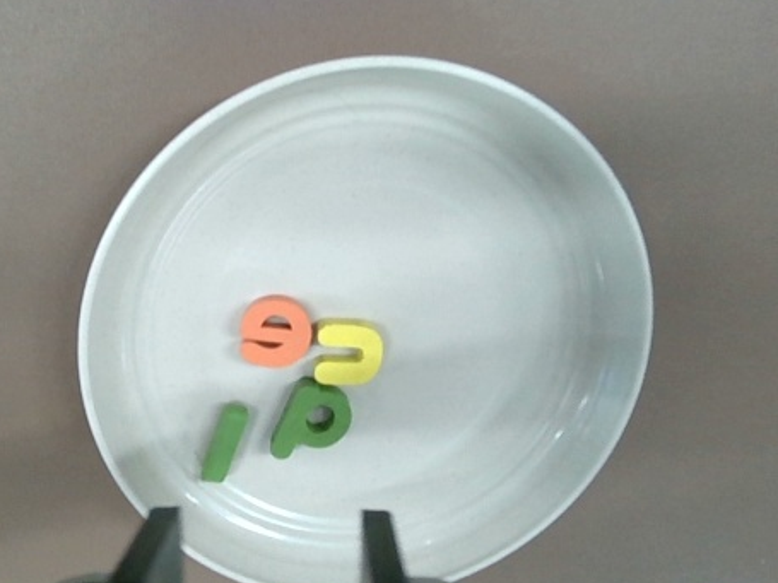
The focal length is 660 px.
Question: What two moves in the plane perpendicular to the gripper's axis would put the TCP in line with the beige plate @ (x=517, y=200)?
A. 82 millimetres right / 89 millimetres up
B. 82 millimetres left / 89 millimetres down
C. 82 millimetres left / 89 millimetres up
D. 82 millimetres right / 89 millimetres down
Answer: A

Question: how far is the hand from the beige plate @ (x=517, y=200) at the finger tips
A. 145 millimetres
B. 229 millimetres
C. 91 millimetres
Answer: A

